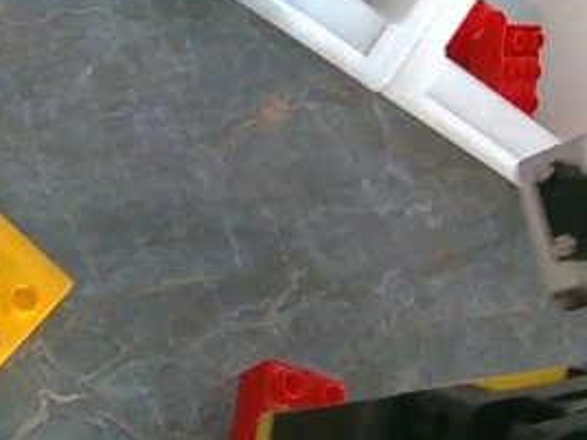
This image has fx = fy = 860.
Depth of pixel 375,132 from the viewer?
That's 0.394 meters.

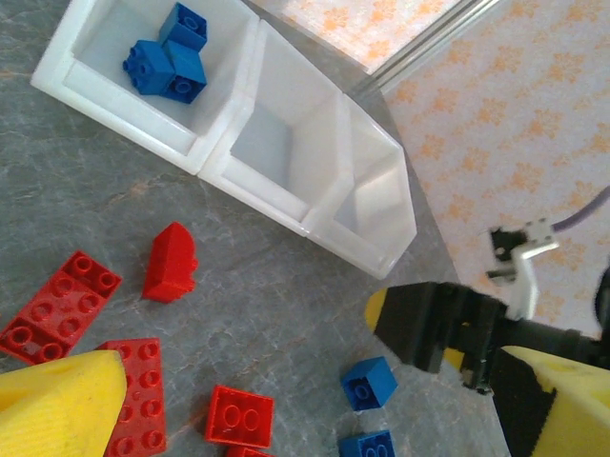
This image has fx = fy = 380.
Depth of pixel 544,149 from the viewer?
That's 0.626 meters.

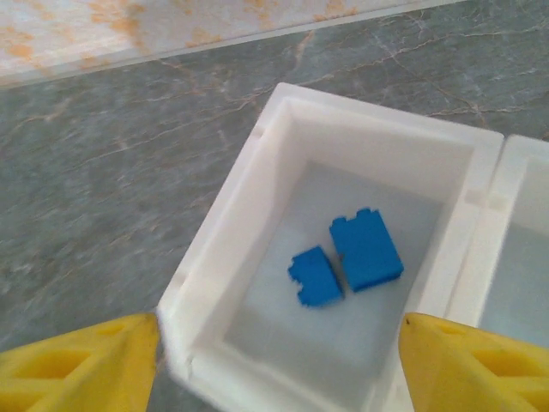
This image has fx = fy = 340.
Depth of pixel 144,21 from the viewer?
That's 0.342 meters.

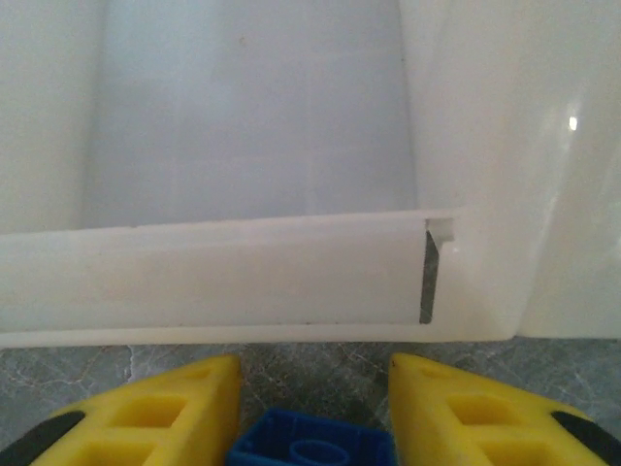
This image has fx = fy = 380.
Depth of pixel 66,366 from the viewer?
That's 0.109 meters.

